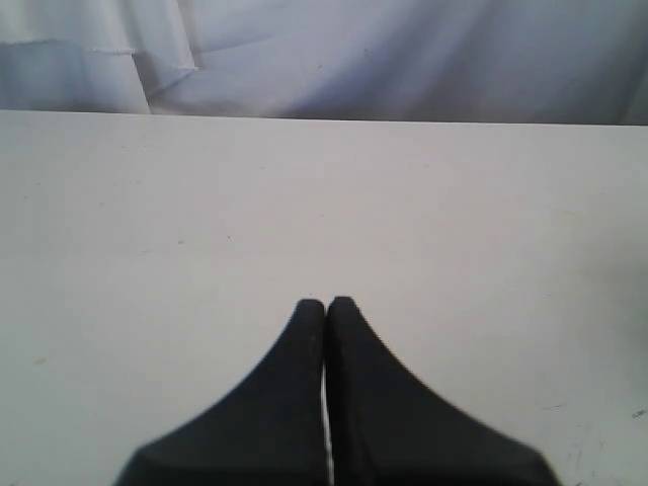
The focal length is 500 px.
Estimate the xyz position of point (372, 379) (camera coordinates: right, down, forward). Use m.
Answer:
(0.008, 0.025, 0.080)

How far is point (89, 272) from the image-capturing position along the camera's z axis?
417 millimetres

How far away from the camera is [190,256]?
0.435m

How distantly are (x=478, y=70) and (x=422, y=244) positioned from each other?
0.469 meters

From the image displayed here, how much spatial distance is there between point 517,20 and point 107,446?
2.490 ft

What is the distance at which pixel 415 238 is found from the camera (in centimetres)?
45.5

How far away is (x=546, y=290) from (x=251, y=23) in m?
0.592

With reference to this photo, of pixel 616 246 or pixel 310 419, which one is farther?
pixel 616 246

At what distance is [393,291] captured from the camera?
1.299 ft

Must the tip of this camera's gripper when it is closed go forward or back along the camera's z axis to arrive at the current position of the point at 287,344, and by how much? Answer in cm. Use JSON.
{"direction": "back", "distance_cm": 2.8}

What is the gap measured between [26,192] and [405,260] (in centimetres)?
39.7

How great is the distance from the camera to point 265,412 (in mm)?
68

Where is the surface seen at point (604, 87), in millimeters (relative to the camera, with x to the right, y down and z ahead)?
(448, -211, 799)

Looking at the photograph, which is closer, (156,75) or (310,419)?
(310,419)

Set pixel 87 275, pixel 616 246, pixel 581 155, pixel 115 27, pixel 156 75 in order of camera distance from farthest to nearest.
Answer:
pixel 156 75, pixel 115 27, pixel 581 155, pixel 616 246, pixel 87 275

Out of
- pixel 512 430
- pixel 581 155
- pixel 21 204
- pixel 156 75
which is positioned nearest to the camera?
pixel 512 430

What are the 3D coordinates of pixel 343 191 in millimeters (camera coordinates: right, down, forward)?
(23, -30, 527)

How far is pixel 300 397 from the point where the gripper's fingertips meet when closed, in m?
0.047

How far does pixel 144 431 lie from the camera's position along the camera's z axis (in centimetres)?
29.6

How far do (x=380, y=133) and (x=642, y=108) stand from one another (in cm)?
47.0

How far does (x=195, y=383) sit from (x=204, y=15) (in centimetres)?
62.4

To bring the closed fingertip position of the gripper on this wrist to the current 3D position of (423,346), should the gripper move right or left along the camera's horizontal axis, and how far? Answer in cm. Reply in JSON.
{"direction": "right", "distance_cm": 6.9}

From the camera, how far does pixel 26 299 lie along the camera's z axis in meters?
0.392

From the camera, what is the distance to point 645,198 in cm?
50.9

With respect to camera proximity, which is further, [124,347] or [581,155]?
[581,155]

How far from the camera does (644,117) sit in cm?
82.0

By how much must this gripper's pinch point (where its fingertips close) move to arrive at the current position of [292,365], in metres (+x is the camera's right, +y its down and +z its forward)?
(-0.007, -0.008, -0.035)
